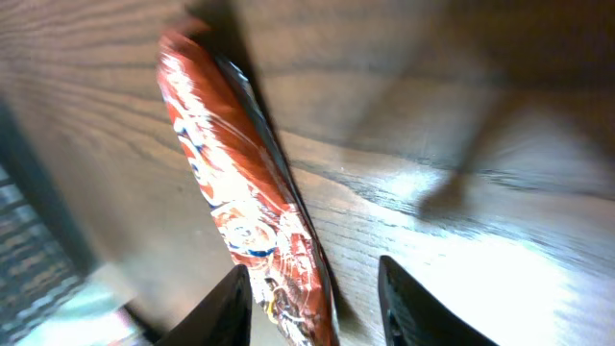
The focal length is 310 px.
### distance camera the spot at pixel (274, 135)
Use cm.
Roughly 12.2 cm.

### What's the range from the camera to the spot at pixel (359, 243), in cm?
Maybe 12.1 cm.

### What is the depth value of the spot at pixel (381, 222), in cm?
Roughly 10.9 cm.

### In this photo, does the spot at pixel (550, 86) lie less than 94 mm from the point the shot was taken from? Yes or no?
Yes.

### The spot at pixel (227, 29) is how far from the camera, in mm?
The depth is 110 mm.

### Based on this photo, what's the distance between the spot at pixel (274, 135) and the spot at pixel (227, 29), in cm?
It's about 4.1 cm.

